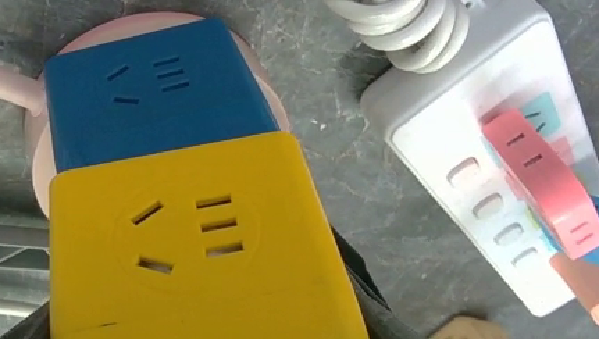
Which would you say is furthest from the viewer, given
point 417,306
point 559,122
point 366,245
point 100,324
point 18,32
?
point 417,306

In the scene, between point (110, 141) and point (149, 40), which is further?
point (149, 40)

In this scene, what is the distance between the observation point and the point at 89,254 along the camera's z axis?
11.8cm

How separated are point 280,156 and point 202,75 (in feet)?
0.14

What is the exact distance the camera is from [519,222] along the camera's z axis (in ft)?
1.19

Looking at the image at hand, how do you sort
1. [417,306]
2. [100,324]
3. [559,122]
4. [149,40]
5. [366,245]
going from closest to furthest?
[100,324]
[149,40]
[559,122]
[366,245]
[417,306]

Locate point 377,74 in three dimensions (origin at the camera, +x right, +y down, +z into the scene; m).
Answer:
(0.033, -0.042, 0.282)

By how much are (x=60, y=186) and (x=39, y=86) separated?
0.294ft

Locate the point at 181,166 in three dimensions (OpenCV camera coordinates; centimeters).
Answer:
(-2.7, -0.1, 13.2)

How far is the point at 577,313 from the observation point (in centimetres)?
60.5

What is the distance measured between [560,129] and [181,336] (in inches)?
10.05

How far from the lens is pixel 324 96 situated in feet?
0.91

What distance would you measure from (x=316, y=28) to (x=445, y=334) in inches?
13.14

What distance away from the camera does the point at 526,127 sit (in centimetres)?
26.5

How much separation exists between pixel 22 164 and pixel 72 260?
0.14 m

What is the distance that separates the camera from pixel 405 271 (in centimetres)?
41.9

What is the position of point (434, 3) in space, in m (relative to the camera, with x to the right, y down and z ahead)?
(0.047, -0.059, 0.231)

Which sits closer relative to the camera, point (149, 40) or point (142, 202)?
point (142, 202)

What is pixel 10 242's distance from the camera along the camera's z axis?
236mm

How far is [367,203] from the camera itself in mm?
347

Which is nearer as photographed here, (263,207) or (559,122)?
(263,207)

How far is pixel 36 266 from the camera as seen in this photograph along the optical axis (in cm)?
24.9

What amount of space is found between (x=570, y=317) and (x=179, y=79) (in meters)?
0.56
